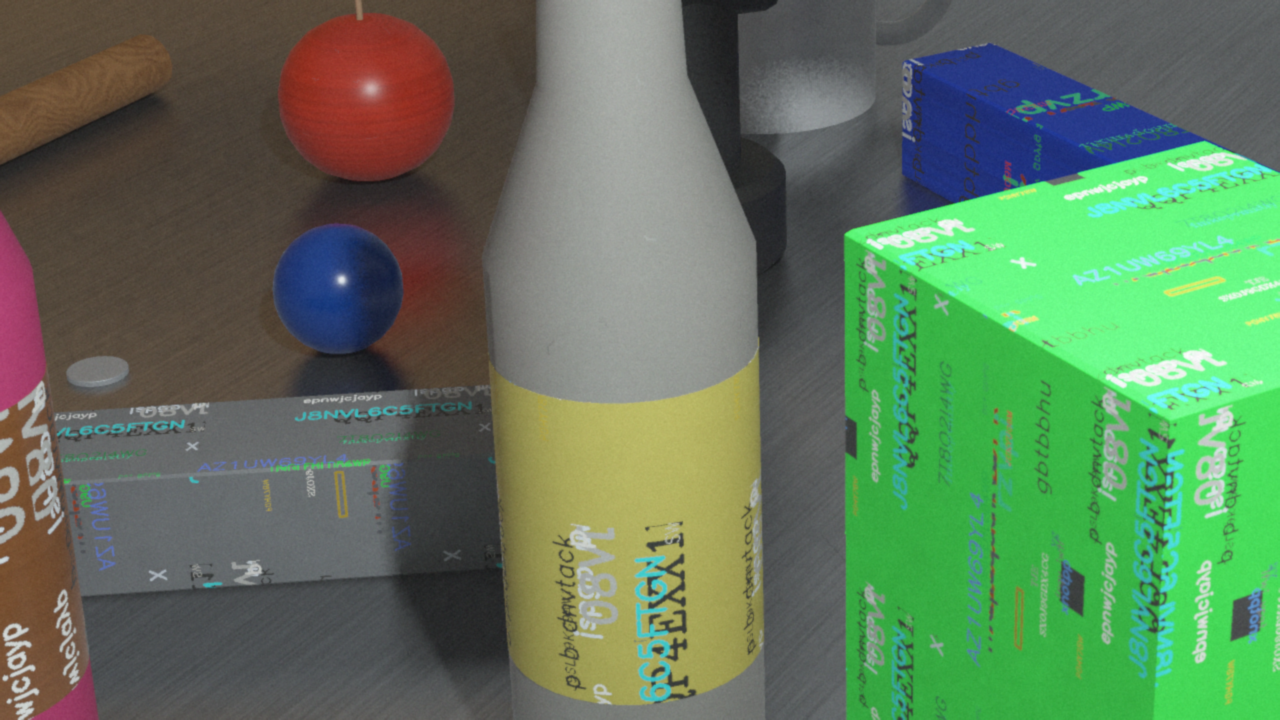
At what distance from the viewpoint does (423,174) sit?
1001 mm

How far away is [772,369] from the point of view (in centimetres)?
82.7

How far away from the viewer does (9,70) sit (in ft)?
3.740

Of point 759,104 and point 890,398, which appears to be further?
point 759,104

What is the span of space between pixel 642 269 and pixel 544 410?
40 millimetres

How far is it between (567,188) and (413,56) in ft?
1.466

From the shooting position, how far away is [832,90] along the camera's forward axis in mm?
1029

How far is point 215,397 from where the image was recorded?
824 millimetres

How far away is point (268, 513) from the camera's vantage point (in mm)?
702

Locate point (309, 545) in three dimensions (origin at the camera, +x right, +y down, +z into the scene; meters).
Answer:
(-0.091, 0.051, 0.707)

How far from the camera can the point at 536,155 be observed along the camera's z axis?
539mm

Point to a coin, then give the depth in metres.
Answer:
(97,371), 0.840 metres

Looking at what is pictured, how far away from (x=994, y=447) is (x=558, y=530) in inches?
8.41

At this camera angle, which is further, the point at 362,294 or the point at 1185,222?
the point at 362,294

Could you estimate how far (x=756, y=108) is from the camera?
102.5cm

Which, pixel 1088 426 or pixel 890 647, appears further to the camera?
pixel 890 647

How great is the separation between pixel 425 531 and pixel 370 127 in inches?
11.43

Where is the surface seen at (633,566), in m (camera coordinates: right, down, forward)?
(-0.001, 0.045, 0.561)
